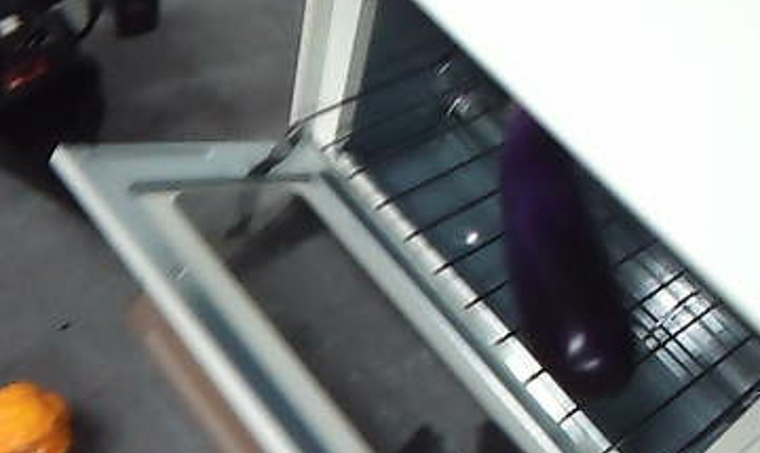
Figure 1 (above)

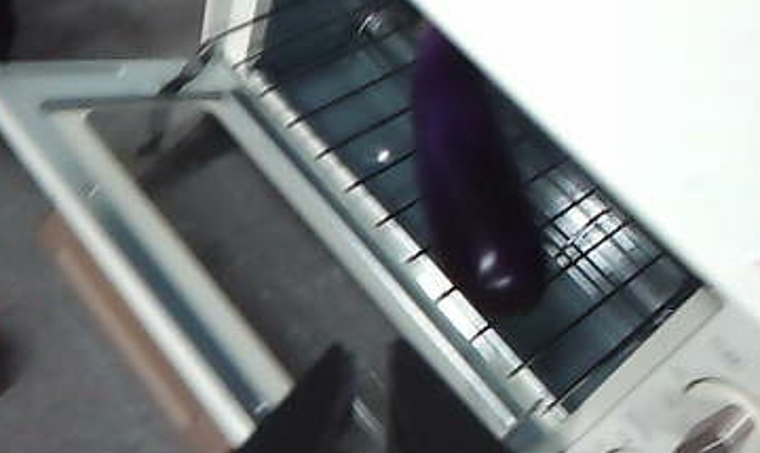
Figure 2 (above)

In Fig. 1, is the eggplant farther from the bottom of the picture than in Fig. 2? no
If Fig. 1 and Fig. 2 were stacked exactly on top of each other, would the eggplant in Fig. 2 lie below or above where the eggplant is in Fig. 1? above
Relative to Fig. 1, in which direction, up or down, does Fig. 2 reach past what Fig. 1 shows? down
